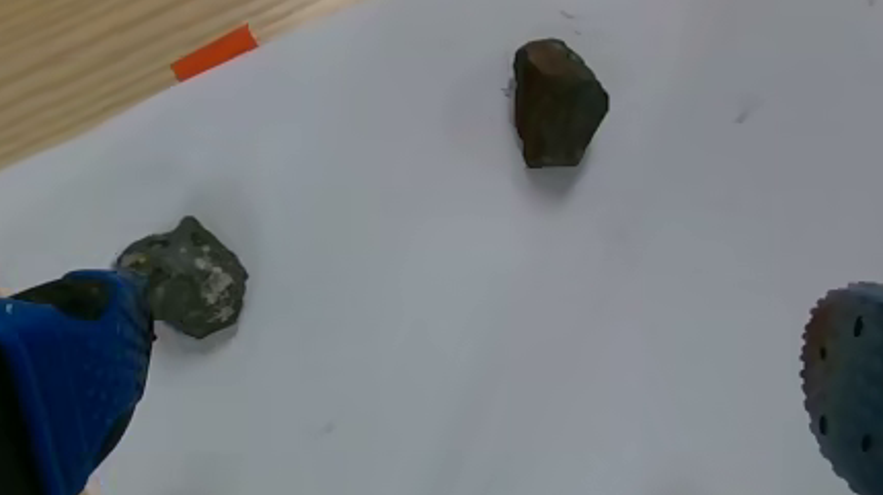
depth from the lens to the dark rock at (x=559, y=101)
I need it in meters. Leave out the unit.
0.17

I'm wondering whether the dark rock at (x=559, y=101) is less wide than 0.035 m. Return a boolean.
True

